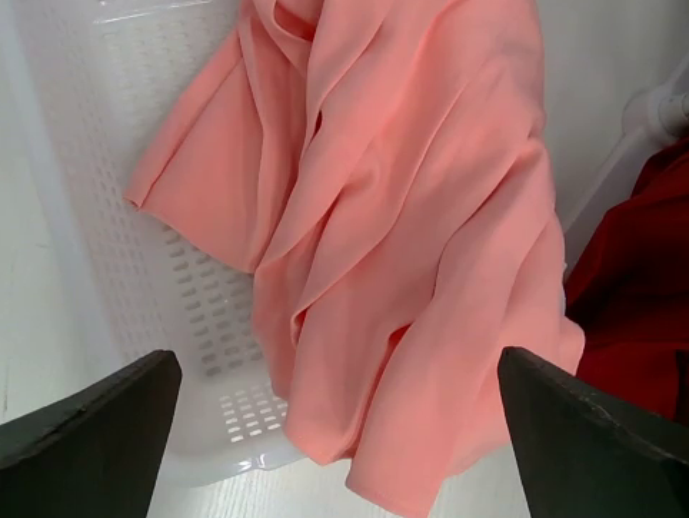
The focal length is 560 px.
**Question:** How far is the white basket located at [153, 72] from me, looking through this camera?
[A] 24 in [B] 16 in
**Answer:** [B] 16 in

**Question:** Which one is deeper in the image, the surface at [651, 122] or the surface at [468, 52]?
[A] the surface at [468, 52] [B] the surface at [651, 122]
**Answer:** [B] the surface at [651, 122]

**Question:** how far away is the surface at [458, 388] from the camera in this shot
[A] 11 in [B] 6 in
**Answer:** [A] 11 in

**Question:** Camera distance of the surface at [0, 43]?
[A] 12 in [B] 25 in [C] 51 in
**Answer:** [A] 12 in

